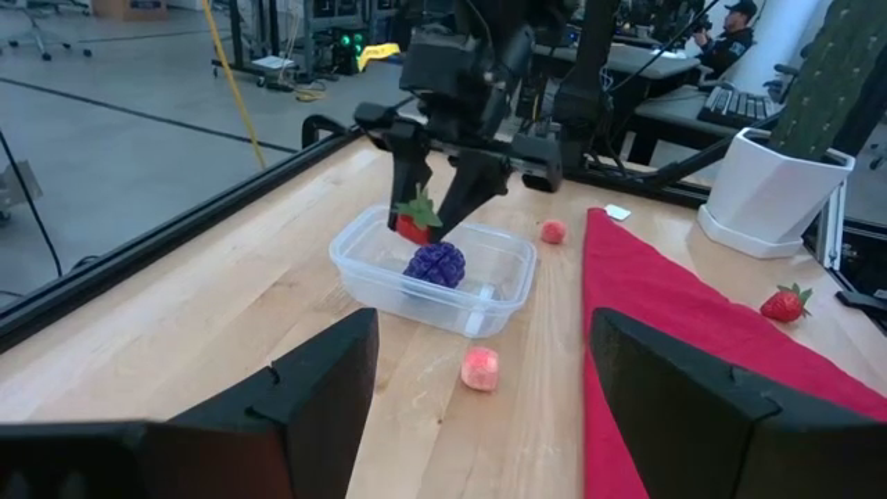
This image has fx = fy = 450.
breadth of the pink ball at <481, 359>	2.7 cm
